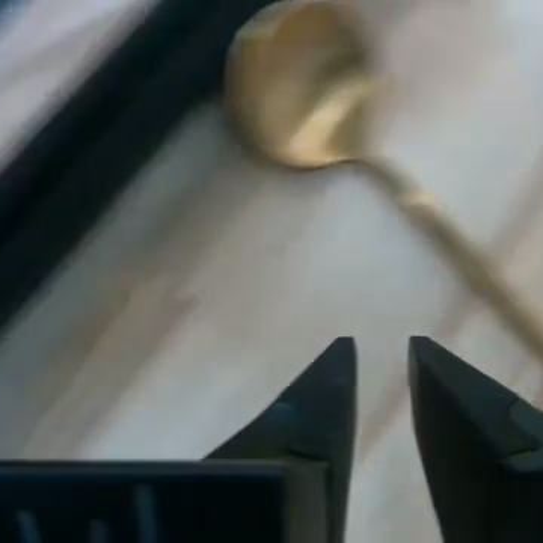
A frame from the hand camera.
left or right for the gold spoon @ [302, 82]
I'd say left.
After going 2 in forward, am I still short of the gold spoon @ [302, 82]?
No.
